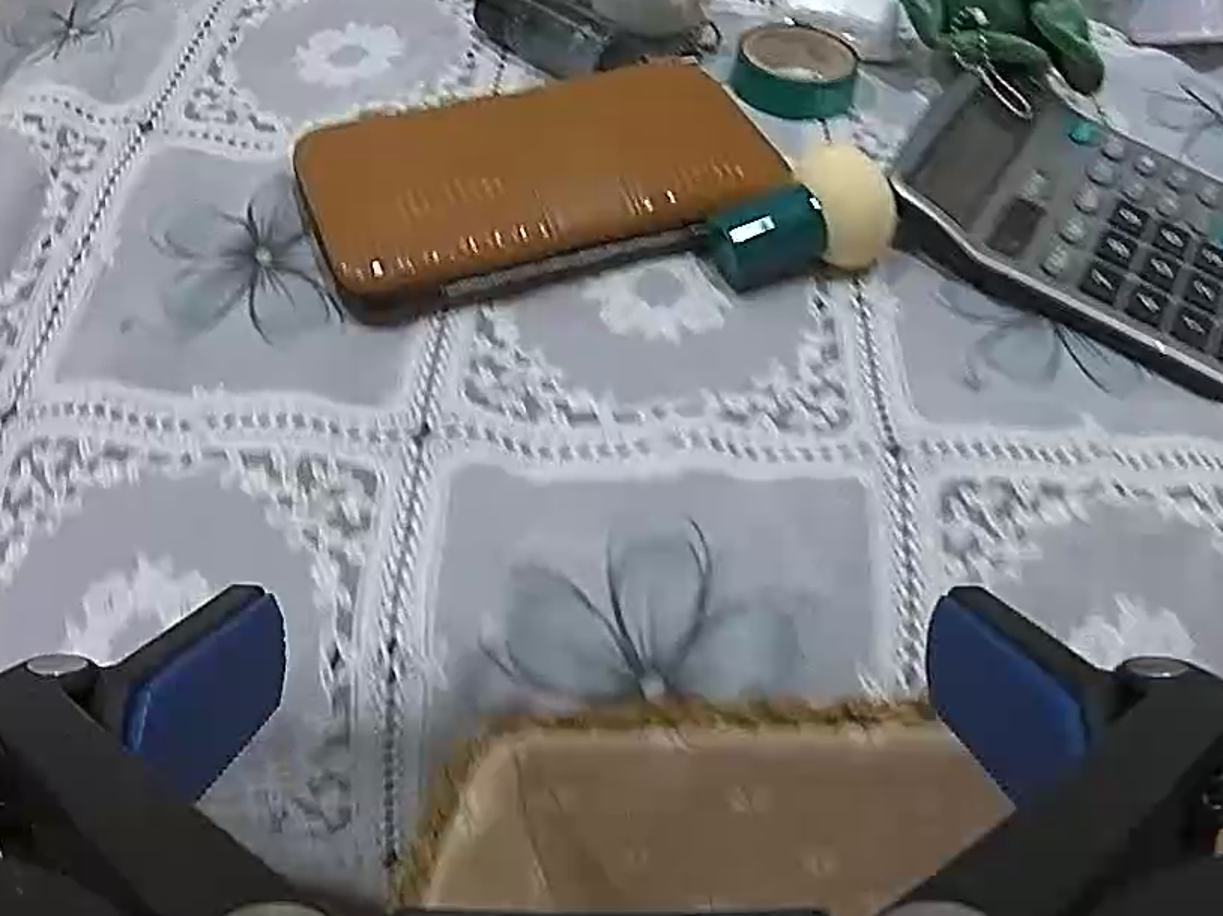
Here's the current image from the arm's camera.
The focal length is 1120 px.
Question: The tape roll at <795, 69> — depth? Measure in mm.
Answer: Approximately 402 millimetres.

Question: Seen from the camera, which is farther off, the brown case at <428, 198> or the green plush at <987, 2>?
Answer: Looks like the green plush.

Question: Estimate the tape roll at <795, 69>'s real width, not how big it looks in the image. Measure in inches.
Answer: Something like 1.8 inches.

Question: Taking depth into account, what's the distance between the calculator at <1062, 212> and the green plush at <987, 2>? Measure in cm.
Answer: About 9.4 centimetres, straight-line.

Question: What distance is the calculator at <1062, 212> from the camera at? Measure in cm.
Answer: It's about 34.6 centimetres away.

